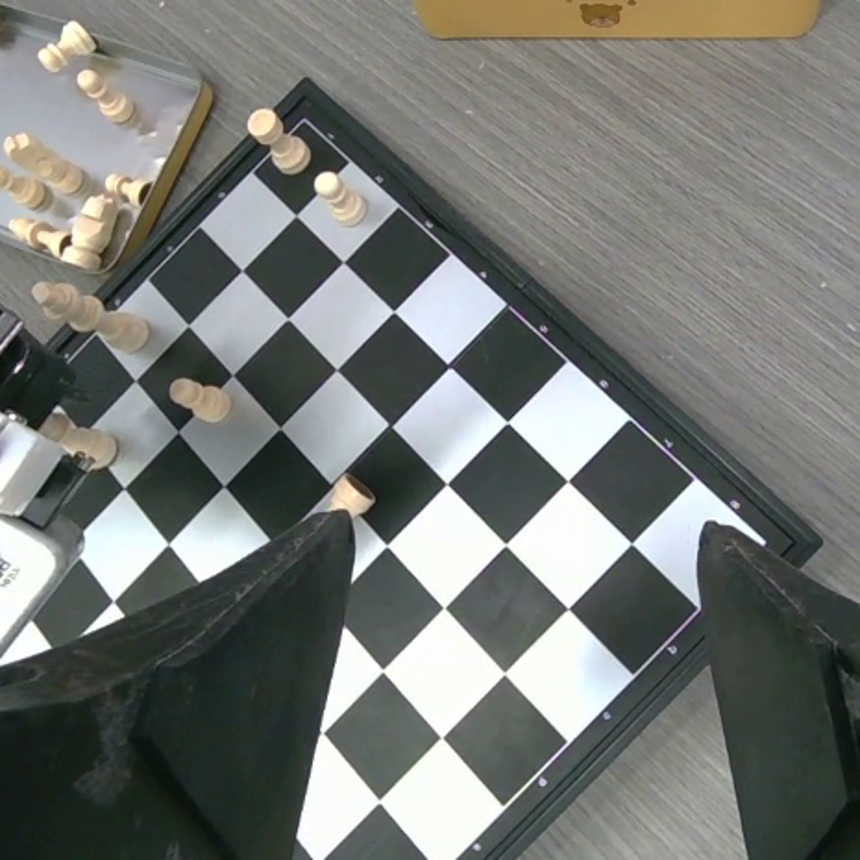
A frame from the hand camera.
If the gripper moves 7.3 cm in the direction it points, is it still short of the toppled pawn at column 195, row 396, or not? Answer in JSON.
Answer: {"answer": true}
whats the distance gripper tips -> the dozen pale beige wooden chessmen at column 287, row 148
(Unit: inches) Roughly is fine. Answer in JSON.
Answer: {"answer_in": 11}
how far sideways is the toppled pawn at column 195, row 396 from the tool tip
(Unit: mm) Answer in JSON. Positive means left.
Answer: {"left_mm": 141}
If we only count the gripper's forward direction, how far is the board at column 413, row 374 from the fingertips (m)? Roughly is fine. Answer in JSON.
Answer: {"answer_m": 0.16}
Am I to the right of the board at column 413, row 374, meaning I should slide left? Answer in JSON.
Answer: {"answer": true}
